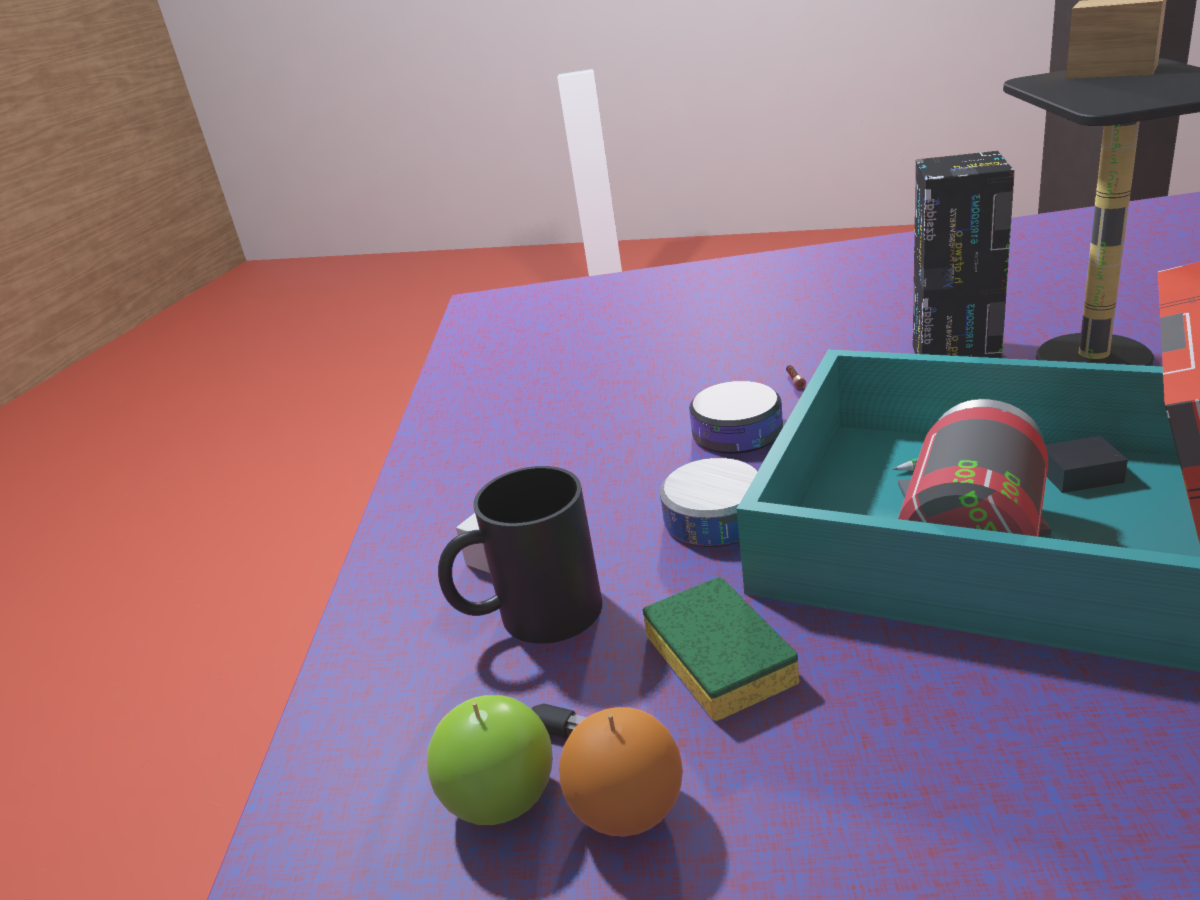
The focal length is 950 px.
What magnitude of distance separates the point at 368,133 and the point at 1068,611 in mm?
4401

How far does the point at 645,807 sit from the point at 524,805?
7.2cm

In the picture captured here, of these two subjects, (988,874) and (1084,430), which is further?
(1084,430)

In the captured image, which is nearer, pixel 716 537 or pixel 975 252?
pixel 716 537

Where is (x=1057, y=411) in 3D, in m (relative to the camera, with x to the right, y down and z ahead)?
(0.375, -0.032, 0.778)

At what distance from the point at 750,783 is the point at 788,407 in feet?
1.497

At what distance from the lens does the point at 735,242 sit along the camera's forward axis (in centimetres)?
410.8

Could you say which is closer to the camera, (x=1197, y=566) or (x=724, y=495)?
(x=1197, y=566)

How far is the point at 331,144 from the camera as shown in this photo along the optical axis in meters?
4.537

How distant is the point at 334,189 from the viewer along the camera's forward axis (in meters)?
4.657

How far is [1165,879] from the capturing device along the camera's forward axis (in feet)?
1.506

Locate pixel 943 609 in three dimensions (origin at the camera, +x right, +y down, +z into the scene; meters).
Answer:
(0.225, 0.105, 0.623)

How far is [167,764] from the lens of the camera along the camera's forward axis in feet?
6.120

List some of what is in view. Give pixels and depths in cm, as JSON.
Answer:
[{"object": "mug", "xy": [532, 555], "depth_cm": 63.7}]

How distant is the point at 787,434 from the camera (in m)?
0.730

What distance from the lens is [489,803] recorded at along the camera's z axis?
51.2cm

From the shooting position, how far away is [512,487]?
69.2 centimetres

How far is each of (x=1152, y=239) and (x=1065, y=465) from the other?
596 millimetres
